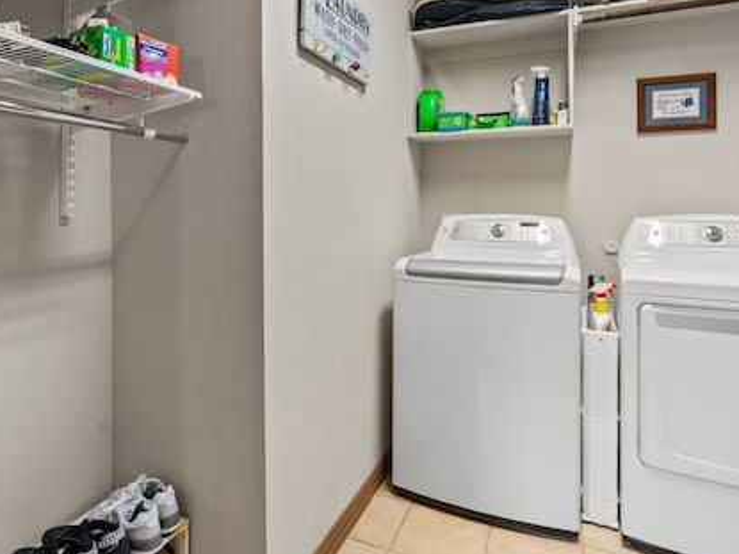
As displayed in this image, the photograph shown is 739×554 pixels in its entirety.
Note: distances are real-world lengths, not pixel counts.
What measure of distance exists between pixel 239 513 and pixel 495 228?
4.82 ft

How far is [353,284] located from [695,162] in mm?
1580

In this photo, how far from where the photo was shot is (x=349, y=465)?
6.00ft

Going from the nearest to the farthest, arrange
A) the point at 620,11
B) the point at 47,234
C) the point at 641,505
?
1. the point at 47,234
2. the point at 641,505
3. the point at 620,11

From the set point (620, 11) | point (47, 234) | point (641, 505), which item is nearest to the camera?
point (47, 234)

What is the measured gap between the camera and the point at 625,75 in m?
2.33

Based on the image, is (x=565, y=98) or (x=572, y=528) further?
(x=565, y=98)

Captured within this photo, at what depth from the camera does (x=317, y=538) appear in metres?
1.58

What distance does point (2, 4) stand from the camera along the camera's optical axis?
3.73ft

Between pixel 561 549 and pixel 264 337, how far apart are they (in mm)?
1288

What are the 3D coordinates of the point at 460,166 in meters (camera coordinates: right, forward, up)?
(0.44, 2.58, 0.55)

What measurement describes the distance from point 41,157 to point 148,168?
10.3 inches

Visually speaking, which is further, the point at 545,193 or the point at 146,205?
the point at 545,193

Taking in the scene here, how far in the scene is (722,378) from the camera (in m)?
1.63

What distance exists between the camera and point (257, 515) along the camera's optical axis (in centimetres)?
129

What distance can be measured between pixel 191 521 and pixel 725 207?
7.76 ft

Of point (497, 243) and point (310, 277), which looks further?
point (497, 243)

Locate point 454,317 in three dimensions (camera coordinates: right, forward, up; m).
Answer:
(0.30, 1.88, -0.15)

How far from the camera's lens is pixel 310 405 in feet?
4.98

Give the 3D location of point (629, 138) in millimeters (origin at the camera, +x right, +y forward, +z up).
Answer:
(1137, 2341, 614)

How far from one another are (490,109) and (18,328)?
2179 millimetres

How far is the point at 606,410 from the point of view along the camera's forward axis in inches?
72.2

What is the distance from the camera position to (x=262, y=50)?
49.0 inches
